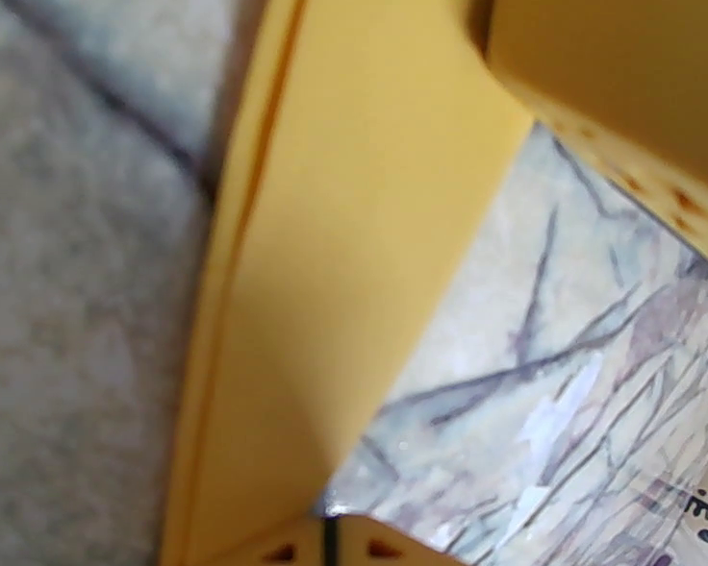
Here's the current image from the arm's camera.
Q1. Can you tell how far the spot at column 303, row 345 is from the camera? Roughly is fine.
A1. 76 millimeters.

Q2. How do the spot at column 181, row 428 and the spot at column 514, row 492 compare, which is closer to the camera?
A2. The spot at column 181, row 428.

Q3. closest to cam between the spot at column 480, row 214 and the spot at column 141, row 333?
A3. The spot at column 141, row 333.

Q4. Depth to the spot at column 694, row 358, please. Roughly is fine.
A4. 260 millimeters.

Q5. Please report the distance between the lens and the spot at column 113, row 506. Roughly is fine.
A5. 67 millimeters.

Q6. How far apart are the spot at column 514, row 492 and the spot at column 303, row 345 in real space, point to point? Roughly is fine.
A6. 99 millimeters.

